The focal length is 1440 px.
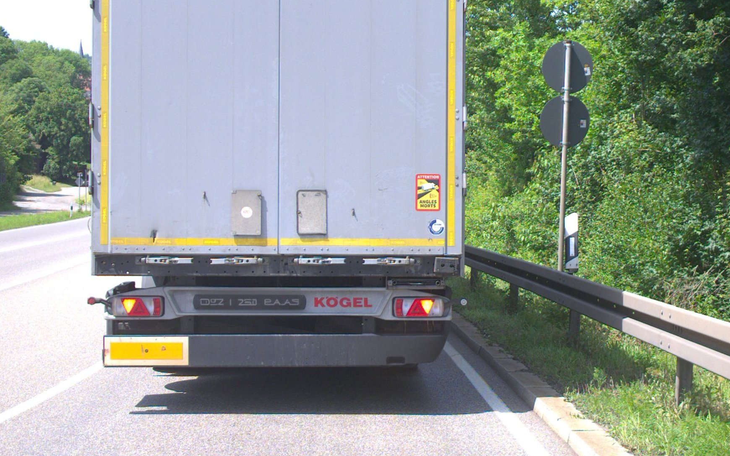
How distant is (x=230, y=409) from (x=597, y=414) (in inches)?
102

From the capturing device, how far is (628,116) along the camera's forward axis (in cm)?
2311

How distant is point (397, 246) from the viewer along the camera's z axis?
31.9 ft

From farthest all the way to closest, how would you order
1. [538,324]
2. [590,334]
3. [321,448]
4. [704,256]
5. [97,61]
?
[704,256] > [538,324] > [590,334] > [97,61] > [321,448]

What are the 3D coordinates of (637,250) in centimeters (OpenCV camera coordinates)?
(332, 27, 1755)

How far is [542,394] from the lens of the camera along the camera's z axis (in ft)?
34.6

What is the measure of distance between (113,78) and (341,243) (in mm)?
1888

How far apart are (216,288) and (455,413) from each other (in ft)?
8.24

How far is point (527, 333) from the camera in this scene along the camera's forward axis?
49.8ft

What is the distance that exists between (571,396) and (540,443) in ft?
4.80

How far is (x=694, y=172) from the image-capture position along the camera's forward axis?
69.1ft

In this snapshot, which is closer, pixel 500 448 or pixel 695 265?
pixel 500 448

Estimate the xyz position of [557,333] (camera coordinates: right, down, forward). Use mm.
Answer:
(1985, 1085, 14833)

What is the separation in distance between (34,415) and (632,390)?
4252mm

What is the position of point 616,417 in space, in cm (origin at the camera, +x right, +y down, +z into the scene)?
(165, 123, 940)

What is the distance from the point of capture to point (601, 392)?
34.6 feet

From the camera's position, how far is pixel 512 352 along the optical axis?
43.8ft

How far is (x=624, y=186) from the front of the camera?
2051 centimetres

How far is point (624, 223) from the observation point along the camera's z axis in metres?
20.3

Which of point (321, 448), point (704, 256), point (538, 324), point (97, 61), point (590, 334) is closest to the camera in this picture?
point (321, 448)

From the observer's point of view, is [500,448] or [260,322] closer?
[500,448]

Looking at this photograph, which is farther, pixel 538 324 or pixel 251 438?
pixel 538 324

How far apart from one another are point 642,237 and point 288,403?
408 inches
